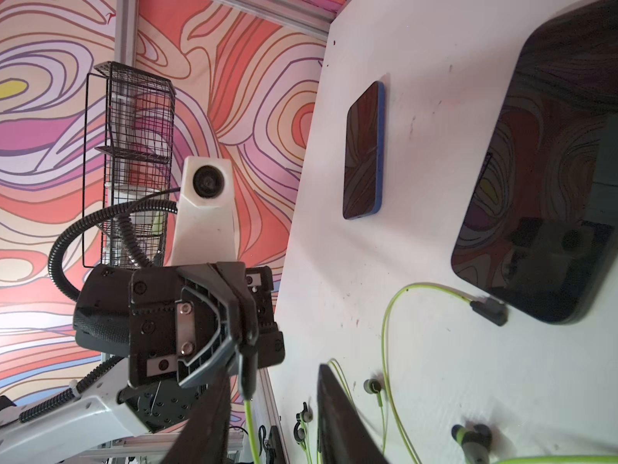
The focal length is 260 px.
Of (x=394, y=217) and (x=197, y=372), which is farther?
(x=394, y=217)

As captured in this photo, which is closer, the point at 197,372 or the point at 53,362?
the point at 197,372

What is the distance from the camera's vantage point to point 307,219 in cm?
50.5

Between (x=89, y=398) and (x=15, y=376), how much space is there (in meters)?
0.551

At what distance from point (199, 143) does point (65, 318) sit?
1.551 feet

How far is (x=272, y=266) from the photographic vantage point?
655 mm

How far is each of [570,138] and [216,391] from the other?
0.202 m

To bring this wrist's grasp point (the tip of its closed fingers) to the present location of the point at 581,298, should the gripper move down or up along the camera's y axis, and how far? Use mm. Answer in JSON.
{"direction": "up", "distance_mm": 21}

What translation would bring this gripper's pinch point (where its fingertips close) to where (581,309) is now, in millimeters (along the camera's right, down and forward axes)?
(143, -16, 51)

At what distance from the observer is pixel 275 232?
0.637 metres

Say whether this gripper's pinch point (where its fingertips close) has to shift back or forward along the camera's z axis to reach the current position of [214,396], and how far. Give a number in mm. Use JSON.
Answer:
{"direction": "back", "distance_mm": 24}

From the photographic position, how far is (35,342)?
1.656ft

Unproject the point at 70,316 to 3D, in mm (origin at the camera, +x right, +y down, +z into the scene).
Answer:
(-537, 178, 518)

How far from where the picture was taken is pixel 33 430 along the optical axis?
21.3 cm

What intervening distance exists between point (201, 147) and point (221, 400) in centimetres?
55.6

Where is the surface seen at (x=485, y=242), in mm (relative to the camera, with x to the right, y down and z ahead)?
(114, 6, 188)

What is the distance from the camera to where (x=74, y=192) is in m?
0.468

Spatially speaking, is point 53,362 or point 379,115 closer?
point 379,115

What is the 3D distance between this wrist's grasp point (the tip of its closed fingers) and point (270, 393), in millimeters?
553

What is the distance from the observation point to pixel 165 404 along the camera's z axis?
0.771ft

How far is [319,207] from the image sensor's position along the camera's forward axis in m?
0.458

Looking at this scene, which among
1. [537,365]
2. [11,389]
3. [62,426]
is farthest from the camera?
[11,389]

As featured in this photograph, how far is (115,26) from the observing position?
42.1cm

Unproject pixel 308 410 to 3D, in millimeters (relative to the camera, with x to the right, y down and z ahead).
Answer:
(-3, 250, 394)

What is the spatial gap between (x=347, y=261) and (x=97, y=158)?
0.513 meters

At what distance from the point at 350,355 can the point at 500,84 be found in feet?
0.900

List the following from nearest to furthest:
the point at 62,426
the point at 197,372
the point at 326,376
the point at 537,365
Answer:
the point at 326,376 → the point at 197,372 → the point at 537,365 → the point at 62,426
